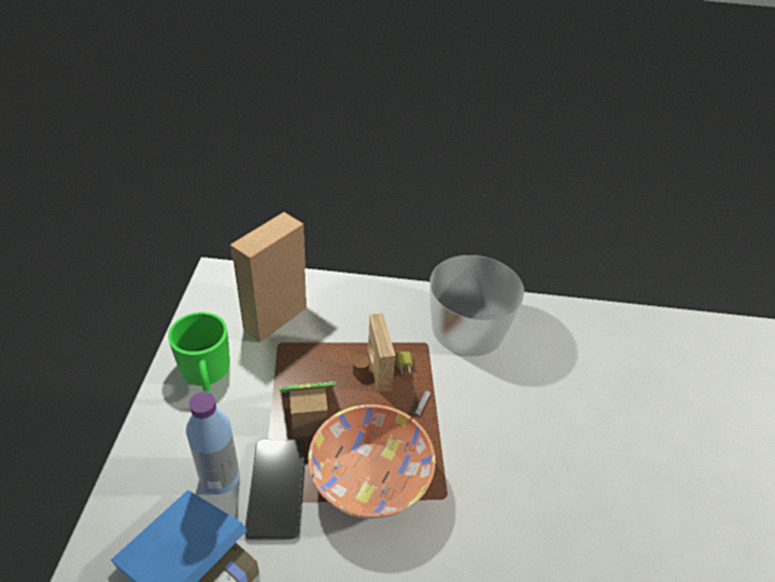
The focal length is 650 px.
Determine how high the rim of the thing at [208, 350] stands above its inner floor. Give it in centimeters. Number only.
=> 7.1
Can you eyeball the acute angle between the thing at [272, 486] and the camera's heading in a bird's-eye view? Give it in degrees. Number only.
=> 5
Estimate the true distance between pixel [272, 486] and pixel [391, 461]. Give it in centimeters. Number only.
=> 16.5
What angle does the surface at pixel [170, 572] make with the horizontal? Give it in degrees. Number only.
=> 22
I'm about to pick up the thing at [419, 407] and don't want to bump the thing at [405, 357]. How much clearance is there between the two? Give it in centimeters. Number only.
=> 3.7
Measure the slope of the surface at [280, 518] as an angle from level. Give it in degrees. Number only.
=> 0
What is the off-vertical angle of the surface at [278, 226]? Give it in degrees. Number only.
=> 90
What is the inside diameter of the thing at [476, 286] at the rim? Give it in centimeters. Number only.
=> 14.8
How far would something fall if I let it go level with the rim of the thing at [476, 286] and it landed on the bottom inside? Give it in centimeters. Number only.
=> 9.7
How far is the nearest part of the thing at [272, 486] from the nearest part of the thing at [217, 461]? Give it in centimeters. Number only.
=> 1.7
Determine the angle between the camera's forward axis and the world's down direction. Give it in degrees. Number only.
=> 46
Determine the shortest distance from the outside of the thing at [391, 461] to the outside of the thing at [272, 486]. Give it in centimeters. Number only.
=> 2.6
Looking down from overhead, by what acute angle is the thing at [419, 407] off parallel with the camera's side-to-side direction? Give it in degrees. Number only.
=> 67
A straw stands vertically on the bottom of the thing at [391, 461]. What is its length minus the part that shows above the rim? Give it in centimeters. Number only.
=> 4.4
